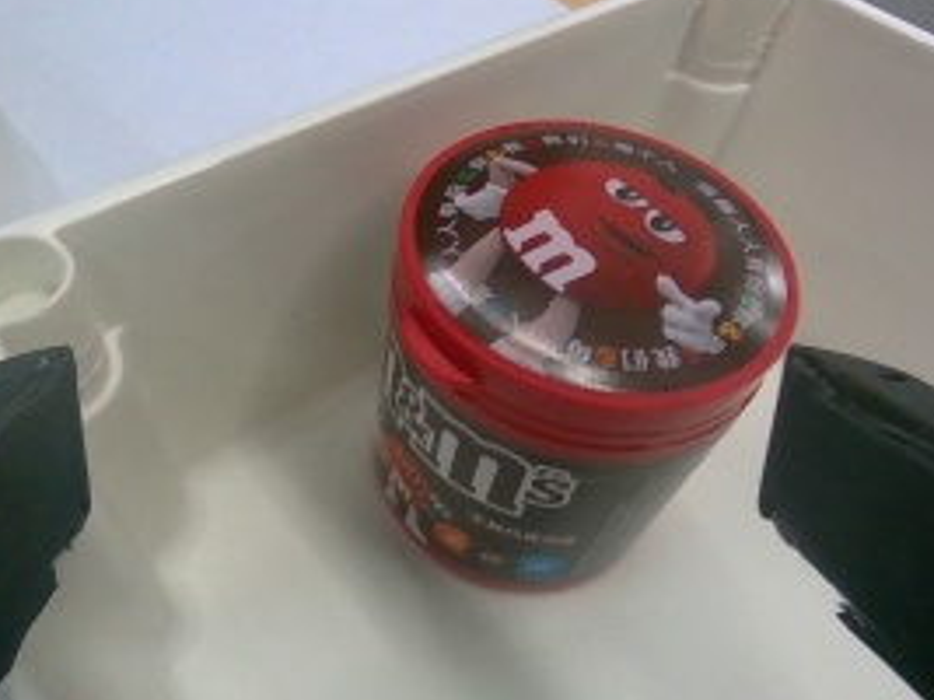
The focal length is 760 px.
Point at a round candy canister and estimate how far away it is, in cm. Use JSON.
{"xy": [592, 288], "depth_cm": 11.4}
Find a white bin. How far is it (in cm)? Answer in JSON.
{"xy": [253, 628], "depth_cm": 15.5}
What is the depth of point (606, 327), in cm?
11.1
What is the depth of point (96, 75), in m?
0.272
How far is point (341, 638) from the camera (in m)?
0.155
